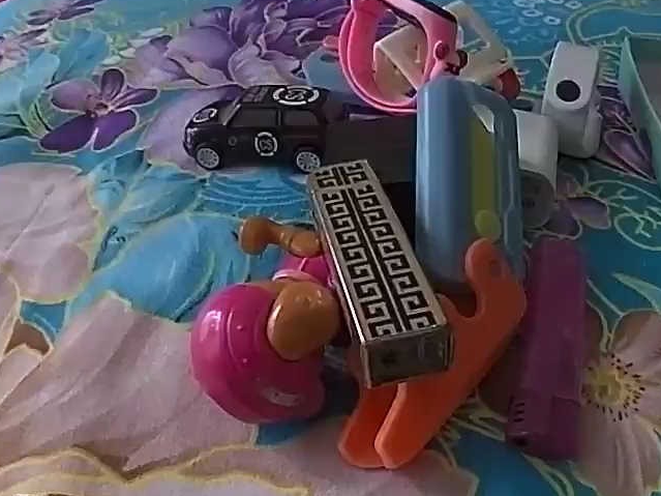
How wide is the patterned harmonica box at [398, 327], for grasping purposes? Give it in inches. about 0.8in
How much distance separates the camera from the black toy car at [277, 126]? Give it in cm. about 25.2cm
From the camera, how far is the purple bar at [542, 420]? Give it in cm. about 16.3cm
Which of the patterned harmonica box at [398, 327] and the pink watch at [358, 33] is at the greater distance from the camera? the pink watch
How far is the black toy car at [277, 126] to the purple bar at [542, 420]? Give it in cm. about 15.9cm
